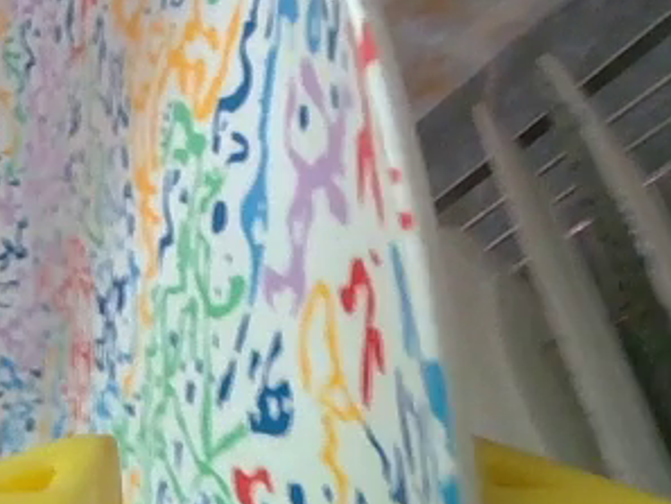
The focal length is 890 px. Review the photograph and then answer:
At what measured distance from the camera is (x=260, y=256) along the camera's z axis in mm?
116

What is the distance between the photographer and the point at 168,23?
14.6cm

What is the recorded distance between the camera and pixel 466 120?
0.664 metres

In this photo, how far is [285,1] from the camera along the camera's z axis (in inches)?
4.02

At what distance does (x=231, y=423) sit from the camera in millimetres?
130

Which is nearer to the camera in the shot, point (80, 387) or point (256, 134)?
point (256, 134)

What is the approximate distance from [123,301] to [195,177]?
0.053 meters

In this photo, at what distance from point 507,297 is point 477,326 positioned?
5.3 centimetres

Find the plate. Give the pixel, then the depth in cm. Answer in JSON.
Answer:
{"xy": [236, 285], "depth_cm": 12.5}

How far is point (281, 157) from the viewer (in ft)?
0.355

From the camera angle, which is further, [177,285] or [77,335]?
[77,335]

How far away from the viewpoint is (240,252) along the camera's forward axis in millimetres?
122

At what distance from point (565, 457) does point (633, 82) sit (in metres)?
0.266

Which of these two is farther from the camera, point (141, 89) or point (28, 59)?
point (28, 59)

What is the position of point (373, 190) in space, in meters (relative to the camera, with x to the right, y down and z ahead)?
(0.003, -0.006, 0.081)

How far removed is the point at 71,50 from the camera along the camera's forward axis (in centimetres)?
21.2

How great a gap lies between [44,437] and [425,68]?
460 millimetres

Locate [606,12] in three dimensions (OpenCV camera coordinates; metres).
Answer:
(0.177, -0.157, 0.578)
